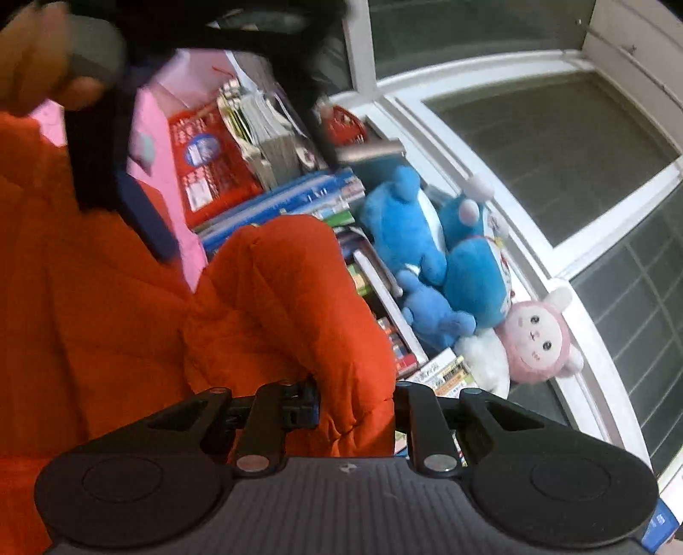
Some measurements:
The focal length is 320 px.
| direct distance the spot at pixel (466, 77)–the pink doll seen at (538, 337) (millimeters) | 851 |
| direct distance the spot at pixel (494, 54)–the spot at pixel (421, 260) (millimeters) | 968 |
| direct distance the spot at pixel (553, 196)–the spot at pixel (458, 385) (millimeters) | 568 |
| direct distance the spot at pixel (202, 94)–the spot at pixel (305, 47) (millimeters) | 694 |
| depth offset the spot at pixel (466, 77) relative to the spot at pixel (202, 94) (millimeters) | 227 |
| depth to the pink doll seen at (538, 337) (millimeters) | 476 |
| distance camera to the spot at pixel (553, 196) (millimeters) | 670 |
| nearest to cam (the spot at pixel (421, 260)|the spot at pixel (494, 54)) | spot at pixel (421, 260) |
